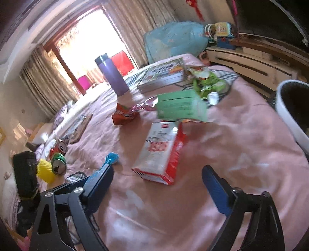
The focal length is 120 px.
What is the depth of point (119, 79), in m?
0.441
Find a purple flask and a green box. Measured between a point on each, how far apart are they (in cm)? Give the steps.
Purple flask: at (114, 75), depth ~ 41.9 cm
Green box: at (181, 106), depth ~ 12.9 cm
Gap in the image plane ~ 28.3 cm
Depth gap = 41.9 - 12.9 = 29.0 cm
Straight-line distance = sqrt(gap in the image plane**2 + depth gap**2) = sqrt(28.3**2 + 29.0**2) = 40.5 cm
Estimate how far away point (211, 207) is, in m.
0.100
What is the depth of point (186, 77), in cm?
30.9
